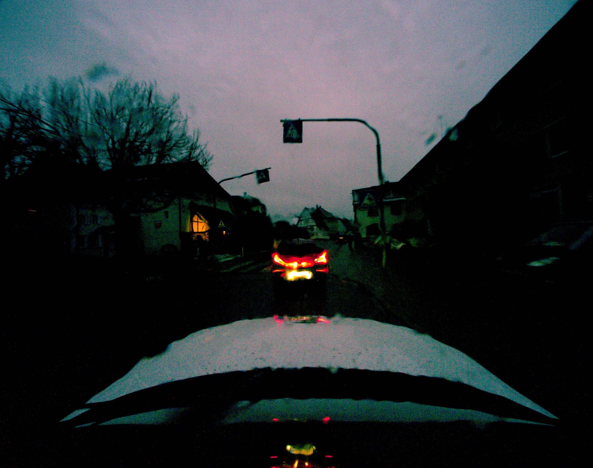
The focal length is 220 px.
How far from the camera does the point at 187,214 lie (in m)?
21.6

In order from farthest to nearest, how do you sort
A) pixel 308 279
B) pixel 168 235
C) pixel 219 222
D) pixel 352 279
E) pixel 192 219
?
pixel 192 219 → pixel 168 235 → pixel 219 222 → pixel 352 279 → pixel 308 279

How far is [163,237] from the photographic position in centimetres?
2106

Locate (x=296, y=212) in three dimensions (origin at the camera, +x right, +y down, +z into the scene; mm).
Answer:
(-106, -572, 6343)

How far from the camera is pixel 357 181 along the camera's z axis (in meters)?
8.97

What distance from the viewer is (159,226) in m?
21.2

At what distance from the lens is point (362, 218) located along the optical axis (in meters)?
33.6

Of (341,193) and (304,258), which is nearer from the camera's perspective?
(304,258)

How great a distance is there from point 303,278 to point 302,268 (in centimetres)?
29

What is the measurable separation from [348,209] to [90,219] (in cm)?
2703

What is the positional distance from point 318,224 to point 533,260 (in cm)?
6806

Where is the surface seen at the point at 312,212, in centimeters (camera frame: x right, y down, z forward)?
(420, -687, 7660)

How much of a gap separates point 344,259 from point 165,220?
17571mm

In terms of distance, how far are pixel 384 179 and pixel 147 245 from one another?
2228 cm

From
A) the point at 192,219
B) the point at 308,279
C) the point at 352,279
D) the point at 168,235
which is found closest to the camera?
the point at 308,279

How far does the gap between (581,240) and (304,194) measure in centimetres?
565

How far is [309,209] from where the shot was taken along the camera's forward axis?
75.9 metres

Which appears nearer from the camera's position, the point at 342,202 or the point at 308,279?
the point at 308,279

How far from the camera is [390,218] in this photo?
32.1m

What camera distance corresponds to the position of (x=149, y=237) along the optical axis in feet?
69.9

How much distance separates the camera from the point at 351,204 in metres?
9.12

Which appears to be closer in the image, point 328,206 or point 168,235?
point 328,206

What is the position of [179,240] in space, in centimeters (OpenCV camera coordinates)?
(-1129, 68, 2071)
